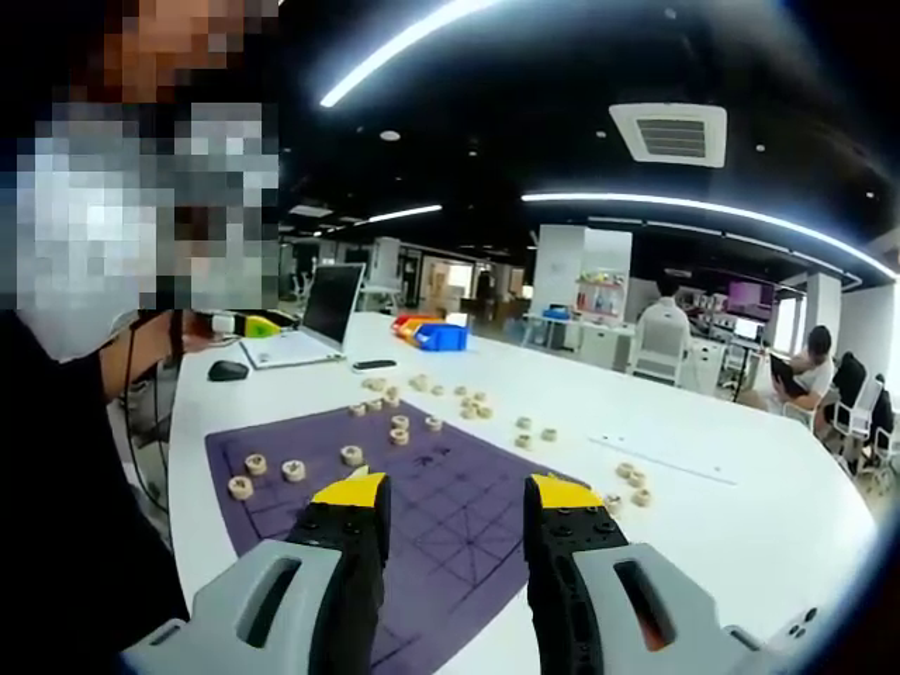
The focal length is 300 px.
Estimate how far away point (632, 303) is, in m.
4.420
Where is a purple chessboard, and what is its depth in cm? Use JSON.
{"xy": [454, 570], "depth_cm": 19.4}
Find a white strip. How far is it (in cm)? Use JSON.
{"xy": [608, 196], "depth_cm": 318.9}
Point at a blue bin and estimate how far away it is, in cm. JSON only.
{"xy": [432, 336], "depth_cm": 97.8}
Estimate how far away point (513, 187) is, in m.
3.827
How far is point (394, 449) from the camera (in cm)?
38.1
